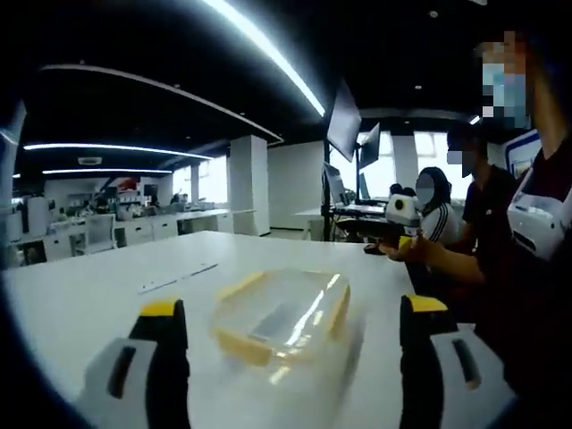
Along the camera's viewing axis, the spot at pixel (147, 229) is 1.79 meters out.
Along the camera's viewing axis, the spot at pixel (397, 188) is 2.17 meters out.
Along the camera's viewing axis, the spot at pixel (404, 179) is 4.00 meters out.
Along the camera's viewing axis, the spot at pixel (338, 307) is 0.19 meters out.
Along the camera's viewing axis, the spot at pixel (217, 203) is 5.37 meters out.
Along the camera's viewing axis, the spot at pixel (185, 256) is 0.62 meters out.
A string stretched from the spot at pixel (397, 188) to the spot at pixel (180, 160) would measure 6.29 meters.
Measured from the camera, the spot at pixel (180, 160) is 5.48 meters away.
